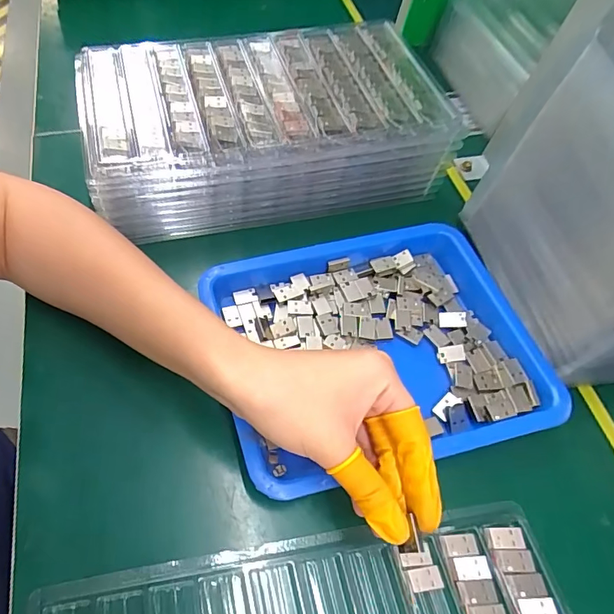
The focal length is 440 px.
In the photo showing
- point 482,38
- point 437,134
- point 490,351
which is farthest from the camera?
point 482,38

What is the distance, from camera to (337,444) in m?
0.222

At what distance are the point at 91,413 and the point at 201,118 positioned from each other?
24.1 cm

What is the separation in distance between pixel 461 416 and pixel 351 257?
14.1cm

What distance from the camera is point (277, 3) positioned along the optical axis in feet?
2.060

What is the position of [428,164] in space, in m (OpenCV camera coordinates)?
(0.093, -0.114, 0.398)

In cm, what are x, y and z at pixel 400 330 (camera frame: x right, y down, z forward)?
(6.4, 1.9, 34.5)

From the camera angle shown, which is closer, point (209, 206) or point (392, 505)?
point (392, 505)

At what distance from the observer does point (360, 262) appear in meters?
0.372

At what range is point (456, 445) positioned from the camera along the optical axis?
28.8cm

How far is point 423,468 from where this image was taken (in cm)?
22.7

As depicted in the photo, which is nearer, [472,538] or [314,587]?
[314,587]

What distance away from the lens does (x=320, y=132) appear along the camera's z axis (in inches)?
14.21

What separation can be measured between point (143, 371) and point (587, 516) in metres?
0.298

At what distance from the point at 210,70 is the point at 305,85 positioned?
83 millimetres

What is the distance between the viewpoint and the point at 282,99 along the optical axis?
37.9cm

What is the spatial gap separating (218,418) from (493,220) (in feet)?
0.952

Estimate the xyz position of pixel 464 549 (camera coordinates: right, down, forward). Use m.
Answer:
(0.088, 0.142, 0.272)

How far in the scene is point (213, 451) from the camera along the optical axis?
28.2 cm

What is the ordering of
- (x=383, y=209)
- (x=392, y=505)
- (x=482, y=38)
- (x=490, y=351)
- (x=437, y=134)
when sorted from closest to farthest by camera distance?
(x=392, y=505), (x=490, y=351), (x=437, y=134), (x=383, y=209), (x=482, y=38)

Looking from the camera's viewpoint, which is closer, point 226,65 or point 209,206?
point 209,206

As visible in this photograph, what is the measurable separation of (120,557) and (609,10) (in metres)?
0.474

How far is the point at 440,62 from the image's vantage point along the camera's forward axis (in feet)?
1.861
